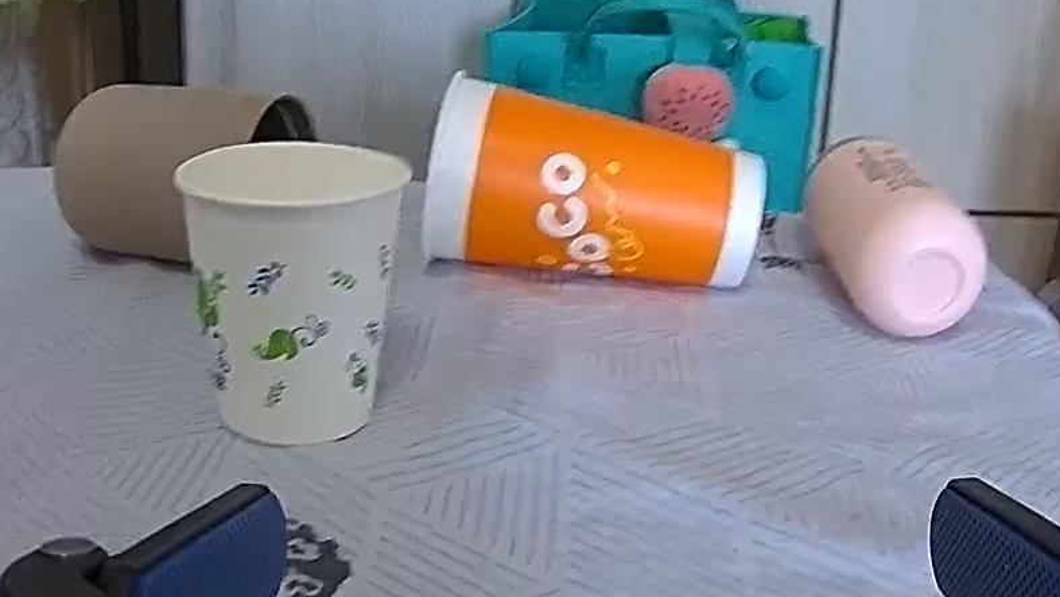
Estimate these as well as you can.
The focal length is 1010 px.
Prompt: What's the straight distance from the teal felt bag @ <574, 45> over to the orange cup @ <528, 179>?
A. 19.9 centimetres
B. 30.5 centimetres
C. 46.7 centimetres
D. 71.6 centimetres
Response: C.

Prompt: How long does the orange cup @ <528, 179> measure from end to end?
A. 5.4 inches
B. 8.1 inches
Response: A.

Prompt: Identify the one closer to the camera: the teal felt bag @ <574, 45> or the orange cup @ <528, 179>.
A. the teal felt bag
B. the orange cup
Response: B.

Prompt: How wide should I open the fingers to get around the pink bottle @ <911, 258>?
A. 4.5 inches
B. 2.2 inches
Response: B.

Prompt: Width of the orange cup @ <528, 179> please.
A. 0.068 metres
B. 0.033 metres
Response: A.

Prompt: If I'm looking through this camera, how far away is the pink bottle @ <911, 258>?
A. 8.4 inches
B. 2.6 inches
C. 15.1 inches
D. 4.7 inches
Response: C.

